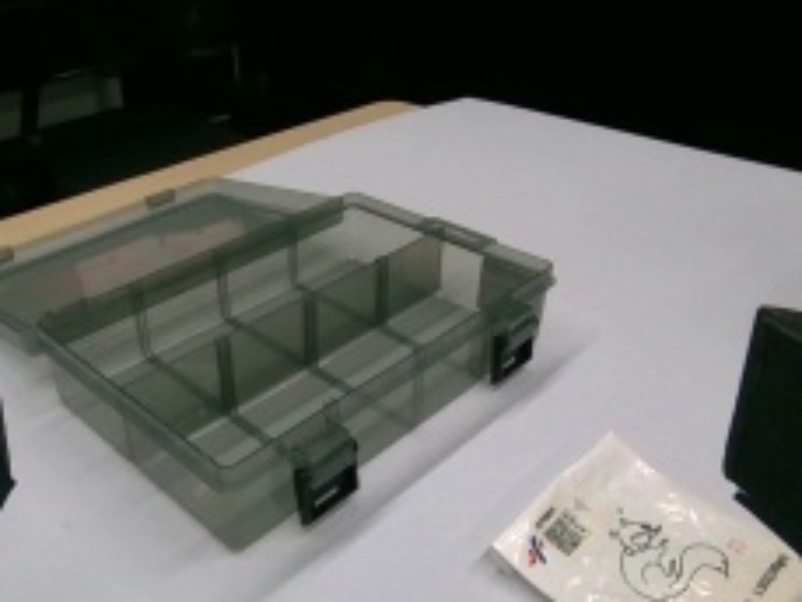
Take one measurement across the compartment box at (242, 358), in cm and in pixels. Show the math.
Real size ~ 21.7 cm
Opposite edges: (82, 416), (534, 255)
Size in the image = sqrt((534 - 82)**2 + (416 - 255)**2) = 480 px
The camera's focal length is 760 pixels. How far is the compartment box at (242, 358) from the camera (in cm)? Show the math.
Depth = focal length * real size / size in the image = 760 * 21.7 / 480 = 34.4 cm
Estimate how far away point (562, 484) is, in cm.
27.5
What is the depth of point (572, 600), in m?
0.242
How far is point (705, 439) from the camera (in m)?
0.311
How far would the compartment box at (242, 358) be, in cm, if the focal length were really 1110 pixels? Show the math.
Depth = focal length * real size / size in the image = 1110 * 21.7 / 480 = 50.2 cm
